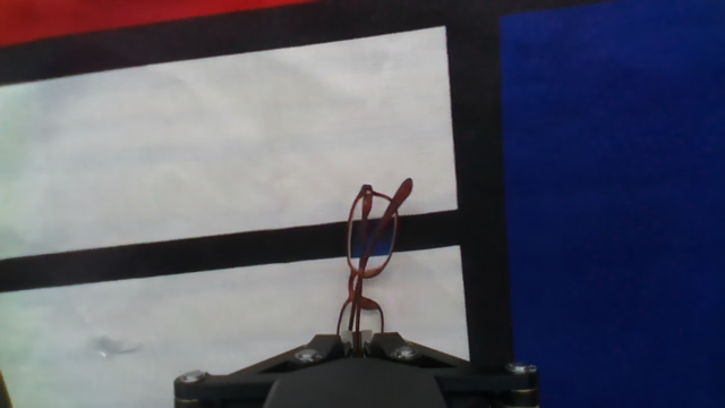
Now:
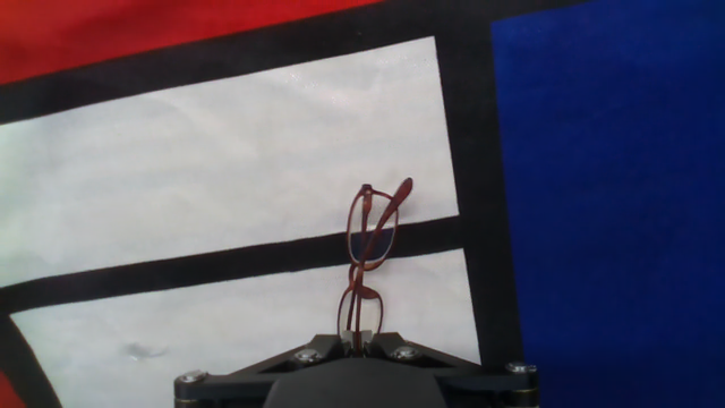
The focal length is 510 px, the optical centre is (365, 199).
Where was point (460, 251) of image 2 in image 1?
[456, 247]
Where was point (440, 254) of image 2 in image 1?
[436, 250]
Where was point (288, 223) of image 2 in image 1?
[285, 209]
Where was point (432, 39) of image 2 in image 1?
[443, 28]
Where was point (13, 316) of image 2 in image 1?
out of view
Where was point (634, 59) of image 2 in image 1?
[632, 62]
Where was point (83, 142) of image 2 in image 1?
[81, 111]
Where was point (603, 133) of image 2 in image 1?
[601, 132]
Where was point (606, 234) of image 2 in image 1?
[602, 236]
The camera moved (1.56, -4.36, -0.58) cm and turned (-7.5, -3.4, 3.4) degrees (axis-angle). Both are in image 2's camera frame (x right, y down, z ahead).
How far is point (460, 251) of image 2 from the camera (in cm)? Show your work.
Same point in image 1: (456, 247)
Lens distortion: small
Corrected for the turn = (456, 247) rotated by (7.5, 3.4, -3.4) degrees = (488, 174)
Shift in y = 174 - 251 = -77 px
Pixels from centre = 174 - 199 = -25 px
Depth = (focal length * move down - pixels from centre * move ahead) / shift = (510 * (-4.36) - (-25) * (-0.58)) / (-77) = (-2223.6 - 14.5) / (-77) = -2238.1 / (-77) = 29.1 cm
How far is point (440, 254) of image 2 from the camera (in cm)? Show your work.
Same point in image 1: (436, 250)
Lens distortion: small
Corrected for the turn = (436, 250) rotated by (7.5, 3.4, -3.4) degrees = (468, 178)
Shift in y = 178 - 254 = -76 px
Pixels from centre = 178 - 199 = -21 px
Depth = (focal length * move down - pixels from centre * move ahead) / shift = (510 * (-4.36) - (-21) * (-0.58)) / (-76) = (-2223.6 - 12.18) / (-76) = -2235.78 / (-76) = 29.4 cm
